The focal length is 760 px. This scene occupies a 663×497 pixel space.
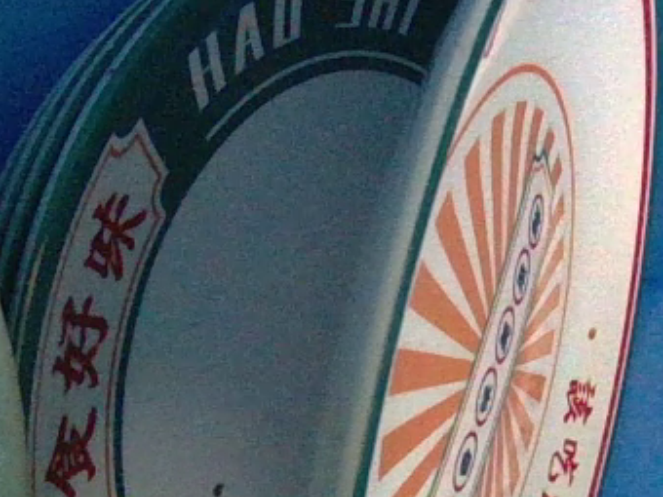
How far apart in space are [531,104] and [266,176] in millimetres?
52

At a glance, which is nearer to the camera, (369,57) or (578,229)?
(369,57)

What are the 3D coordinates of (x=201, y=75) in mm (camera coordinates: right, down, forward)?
(-20, -27, 118)

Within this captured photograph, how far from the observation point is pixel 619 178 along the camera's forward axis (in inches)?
7.47

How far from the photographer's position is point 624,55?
166mm

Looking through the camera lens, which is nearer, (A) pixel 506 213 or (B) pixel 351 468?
(B) pixel 351 468

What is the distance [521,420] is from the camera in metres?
0.181

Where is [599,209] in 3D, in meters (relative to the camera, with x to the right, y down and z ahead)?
(0.066, -0.010, 0.191)

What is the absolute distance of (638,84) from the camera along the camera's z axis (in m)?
0.176

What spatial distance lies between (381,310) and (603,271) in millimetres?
146

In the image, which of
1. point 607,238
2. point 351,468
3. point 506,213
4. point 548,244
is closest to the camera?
point 351,468

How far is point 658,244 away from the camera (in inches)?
8.29

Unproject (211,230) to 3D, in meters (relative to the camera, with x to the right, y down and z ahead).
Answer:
(-0.020, -0.003, 0.127)

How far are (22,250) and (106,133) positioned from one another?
0.020 m

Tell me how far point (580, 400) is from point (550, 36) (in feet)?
0.337

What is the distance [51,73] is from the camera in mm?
130

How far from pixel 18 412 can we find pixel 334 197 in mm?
81

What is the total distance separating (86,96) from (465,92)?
5.5 cm

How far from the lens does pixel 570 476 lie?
0.660ft

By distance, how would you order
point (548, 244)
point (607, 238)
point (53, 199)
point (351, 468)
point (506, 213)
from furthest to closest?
1. point (607, 238)
2. point (548, 244)
3. point (506, 213)
4. point (53, 199)
5. point (351, 468)

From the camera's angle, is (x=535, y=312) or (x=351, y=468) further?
(x=535, y=312)

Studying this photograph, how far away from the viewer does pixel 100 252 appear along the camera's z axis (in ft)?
0.348

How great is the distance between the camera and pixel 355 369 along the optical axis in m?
0.067
